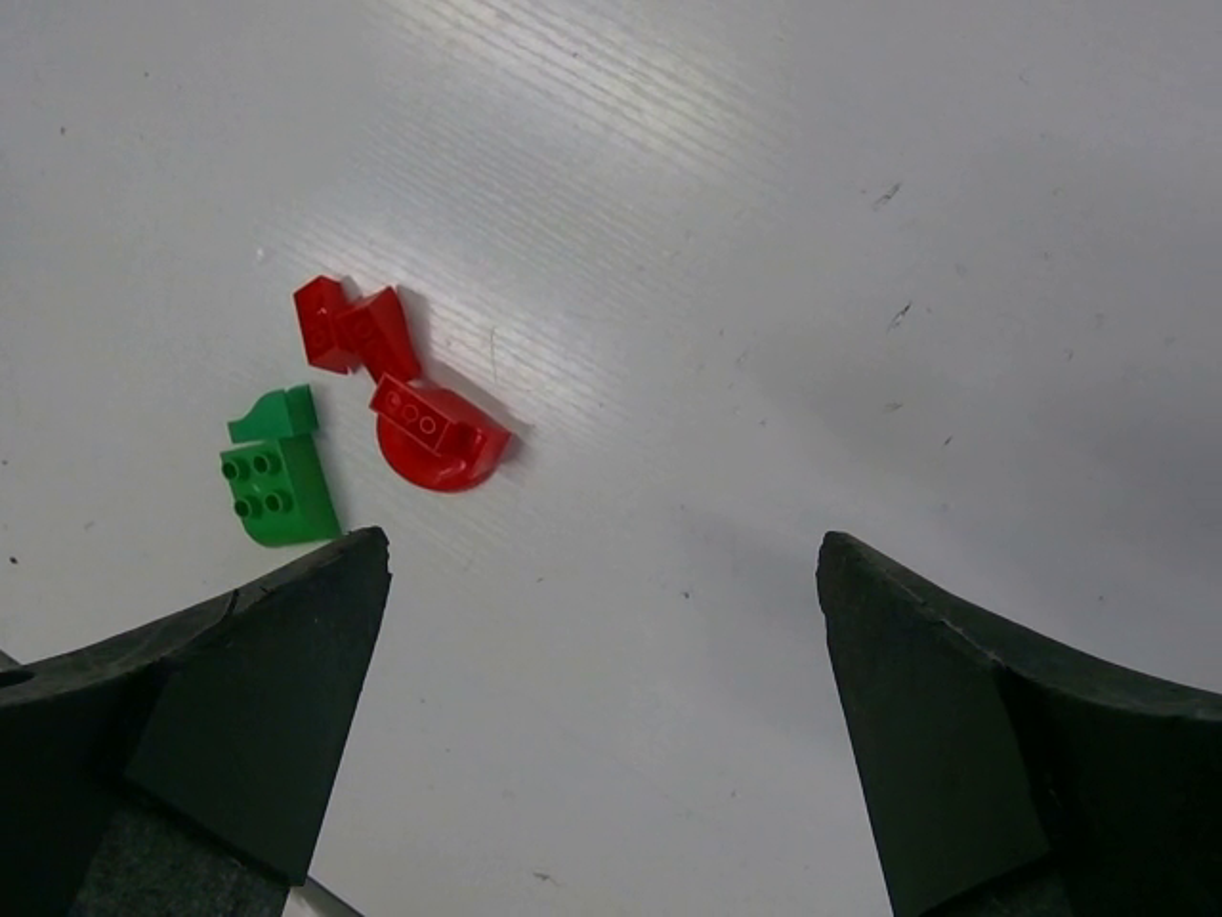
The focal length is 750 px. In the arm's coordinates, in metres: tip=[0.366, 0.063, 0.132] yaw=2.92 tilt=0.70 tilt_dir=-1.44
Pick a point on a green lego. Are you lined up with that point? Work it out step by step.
Green lego: pixel (277, 490)
Spot straight below the gripper: (713, 433)
Error right in the picture ≈ -0.171 m
Error up in the picture ≈ -0.028 m
Picture right, in the arm's axes = (cos(yaw), sin(yaw)) = (cos(2.92), sin(2.92)) = (-0.976, 0.220)
Picture up, in the arm's axes = (-sin(yaw), cos(yaw)) = (-0.220, -0.976)
Move = error right × picture right + error up × picture up = -0.171 × (-0.976, 0.220) + (-0.028) × (-0.220, -0.976) = (0.173, -0.010) m
Goal = tip + move = (0.366, 0.063) + (0.173, -0.010) = (0.539, 0.053) m
Length of the move = √(0.173² + (-0.010)²) = 0.173 m
Lined up (within 0.02 m)? 0.173 ≥ 0.02, so no
